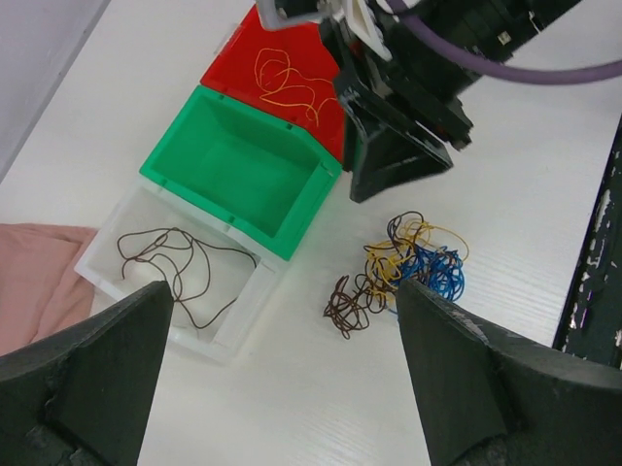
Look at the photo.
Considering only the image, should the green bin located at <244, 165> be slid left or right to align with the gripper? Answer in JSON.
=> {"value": "right"}
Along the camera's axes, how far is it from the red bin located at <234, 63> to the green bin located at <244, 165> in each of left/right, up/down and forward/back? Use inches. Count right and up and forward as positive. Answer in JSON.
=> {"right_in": 0.4, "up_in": -4.5, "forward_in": 1.0}
